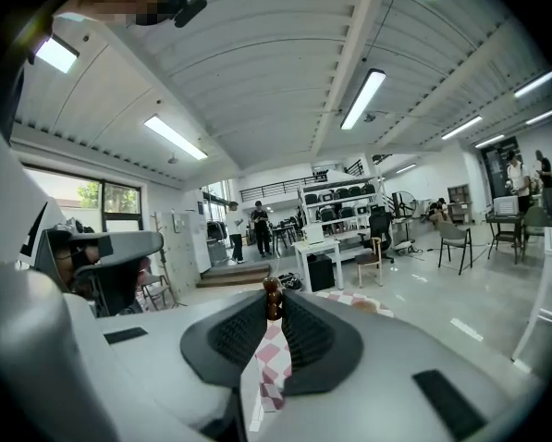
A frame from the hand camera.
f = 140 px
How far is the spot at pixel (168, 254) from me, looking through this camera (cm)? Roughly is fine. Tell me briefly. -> Estimated at 235cm.
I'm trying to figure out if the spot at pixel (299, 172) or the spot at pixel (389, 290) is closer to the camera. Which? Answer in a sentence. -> Pretty sure it's the spot at pixel (389, 290).
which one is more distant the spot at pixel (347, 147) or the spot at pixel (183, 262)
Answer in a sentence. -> The farther one is the spot at pixel (347, 147).
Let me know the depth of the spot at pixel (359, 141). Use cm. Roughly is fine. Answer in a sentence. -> It's roughly 305cm from the lens.
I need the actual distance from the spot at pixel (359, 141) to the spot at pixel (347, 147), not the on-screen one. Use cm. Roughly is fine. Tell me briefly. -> Around 35cm, point to point.
